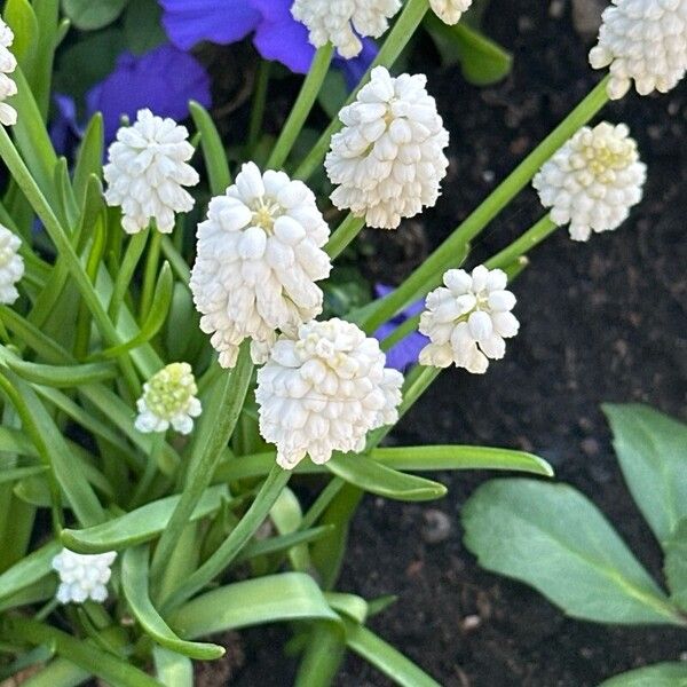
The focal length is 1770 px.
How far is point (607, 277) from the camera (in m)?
0.488
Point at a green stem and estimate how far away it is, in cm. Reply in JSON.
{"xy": [486, 212], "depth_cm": 34.3}
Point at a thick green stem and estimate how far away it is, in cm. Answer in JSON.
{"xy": [301, 107], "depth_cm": 33.9}
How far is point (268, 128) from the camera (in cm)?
48.2
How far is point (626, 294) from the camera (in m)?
0.485
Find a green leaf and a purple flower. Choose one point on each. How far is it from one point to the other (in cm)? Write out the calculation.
Green leaf: at (561, 552), depth ≈ 42.7 cm
Purple flower: at (136, 92), depth ≈ 42.0 cm
Difference across the image ≈ 14.9 cm
Depth difference = 42.7 − 42.0 = 0.7 cm
Distance = √(difference across the image² + depth difference²) = √(14.9² + 0.7²) = 14.9 cm
